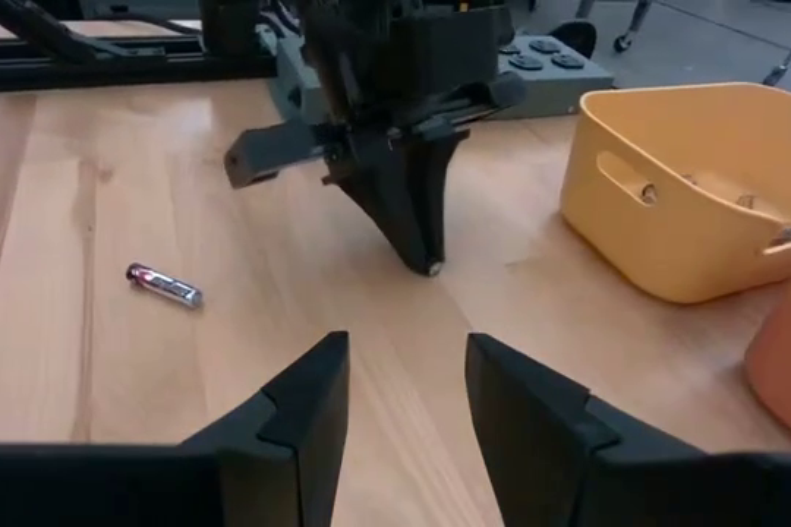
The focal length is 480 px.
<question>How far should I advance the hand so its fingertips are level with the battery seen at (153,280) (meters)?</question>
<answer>Around 0.131m forward.</answer>
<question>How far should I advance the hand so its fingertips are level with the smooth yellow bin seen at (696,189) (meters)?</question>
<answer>Around 0.133m forward.</answer>
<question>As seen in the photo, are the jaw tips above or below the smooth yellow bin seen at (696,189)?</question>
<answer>In the photo, the jaw tips are below the smooth yellow bin seen at (696,189).</answer>
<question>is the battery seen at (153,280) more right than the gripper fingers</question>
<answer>No.</answer>
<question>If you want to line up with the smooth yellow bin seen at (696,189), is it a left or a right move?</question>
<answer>From what I can see, right.</answer>
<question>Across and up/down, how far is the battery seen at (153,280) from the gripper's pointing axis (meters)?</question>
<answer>Go 0.121m left and 0.038m down.</answer>
